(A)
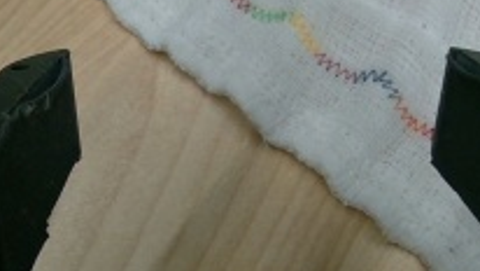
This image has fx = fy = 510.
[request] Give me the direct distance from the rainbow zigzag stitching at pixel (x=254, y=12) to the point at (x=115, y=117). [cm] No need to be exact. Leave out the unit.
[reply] 5
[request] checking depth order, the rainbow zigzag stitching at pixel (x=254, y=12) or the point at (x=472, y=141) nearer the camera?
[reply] point at (x=472, y=141)
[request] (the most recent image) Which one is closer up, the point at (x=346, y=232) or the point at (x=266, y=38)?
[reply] point at (x=346, y=232)
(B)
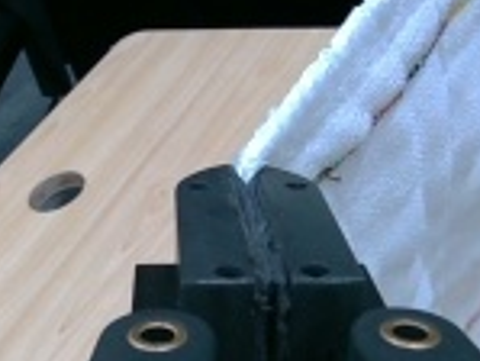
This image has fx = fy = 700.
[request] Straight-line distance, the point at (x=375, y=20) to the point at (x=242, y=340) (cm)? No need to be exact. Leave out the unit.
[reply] 8
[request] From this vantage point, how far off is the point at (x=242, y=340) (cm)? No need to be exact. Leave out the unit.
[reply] 9
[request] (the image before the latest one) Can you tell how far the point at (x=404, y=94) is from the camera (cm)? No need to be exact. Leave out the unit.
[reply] 14
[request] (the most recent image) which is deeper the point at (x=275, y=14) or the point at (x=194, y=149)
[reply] point at (x=275, y=14)
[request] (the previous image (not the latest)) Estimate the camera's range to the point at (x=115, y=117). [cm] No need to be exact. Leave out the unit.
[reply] 15
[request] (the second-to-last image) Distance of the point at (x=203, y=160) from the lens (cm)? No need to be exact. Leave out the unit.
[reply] 14
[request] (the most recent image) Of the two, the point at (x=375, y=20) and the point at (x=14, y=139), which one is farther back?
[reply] point at (x=14, y=139)
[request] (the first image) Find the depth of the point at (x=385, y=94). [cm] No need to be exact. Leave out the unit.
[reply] 15
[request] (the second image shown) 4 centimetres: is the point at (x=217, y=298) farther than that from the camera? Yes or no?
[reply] Yes.
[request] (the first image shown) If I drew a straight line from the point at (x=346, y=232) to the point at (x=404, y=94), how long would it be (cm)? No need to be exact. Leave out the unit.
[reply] 4
